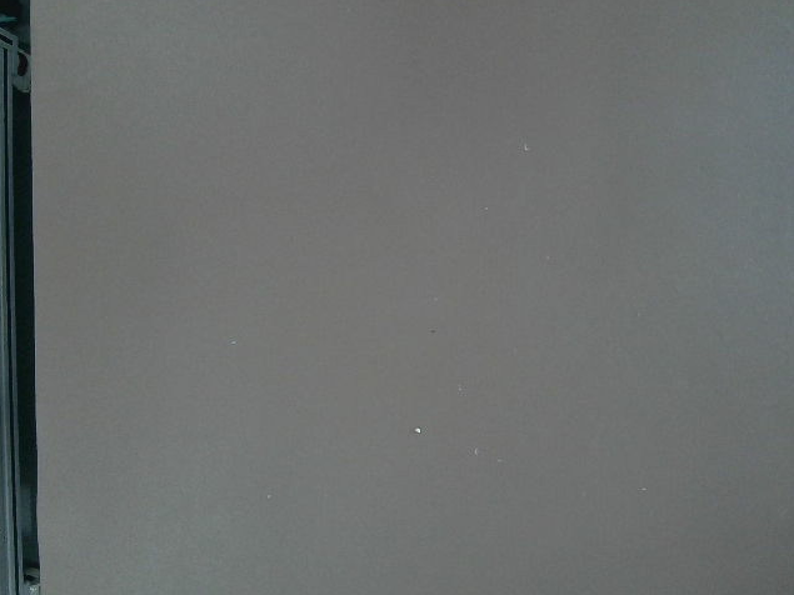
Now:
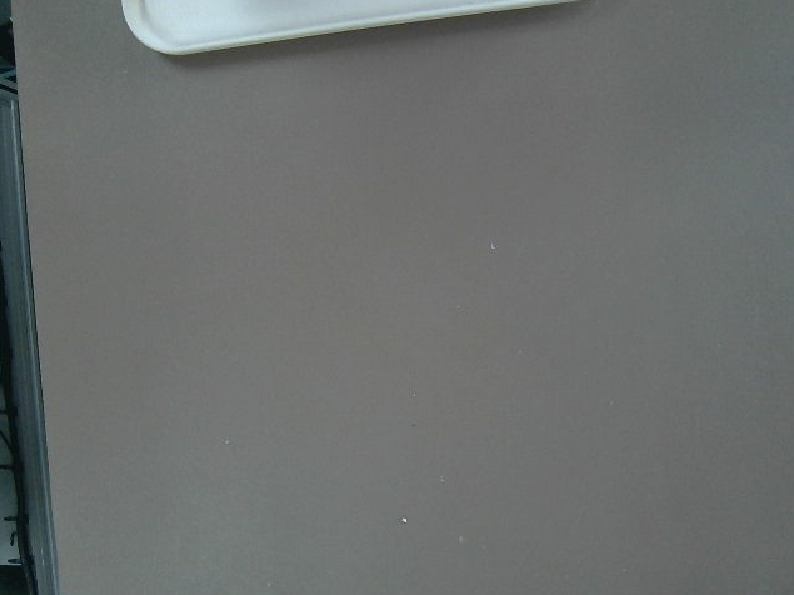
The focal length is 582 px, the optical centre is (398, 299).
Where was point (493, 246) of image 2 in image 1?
[526, 145]
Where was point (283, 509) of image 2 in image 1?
[289, 416]
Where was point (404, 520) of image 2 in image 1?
[418, 430]
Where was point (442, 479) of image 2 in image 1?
[460, 387]
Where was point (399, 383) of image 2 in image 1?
[420, 284]
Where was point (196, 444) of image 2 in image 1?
[200, 344]
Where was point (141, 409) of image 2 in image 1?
[142, 304]
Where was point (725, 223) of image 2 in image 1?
[762, 131]
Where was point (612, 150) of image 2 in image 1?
[652, 51]
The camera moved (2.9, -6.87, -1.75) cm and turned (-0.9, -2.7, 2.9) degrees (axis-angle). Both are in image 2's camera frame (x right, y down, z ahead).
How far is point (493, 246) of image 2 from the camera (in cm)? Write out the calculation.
Match in image 1: (526, 145)
Lens distortion: small
With the camera's turn undone = (526, 145) rotated by (0.9, 2.7, -2.9) degrees = (547, 126)
Parallax in y = 126 - 246 = -120 px
Pixels from centre = 126 - 299 = -173 px
Depth = (focal length × move down - pixels from centre × move ahead) / parallax = (582 × (-6.87) - (-173) × (-1.75)) / (-120) = (-3998.34 - 302.75) / (-120) = -4301.09 / (-120) = 35.8 cm
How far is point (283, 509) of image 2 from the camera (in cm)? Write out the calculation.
Match in image 1: (289, 416)
Lens distortion: small
With the camera's turn undone = (289, 416) rotated by (0.9, 2.7, -2.9) degrees = (323, 410)
Parallax in y = 410 - 509 = -99 px
Pixels from centre = 410 - 299 = 111 px
Depth = (focal length × move down - pixels from centre × move ahead) / parallax = (582 × (-6.87) - 111 × (-1.75)) / (-99) = (-3998.34 - (-194.25)) / (-99) = -3804.09 / (-99) = 38.4 cm
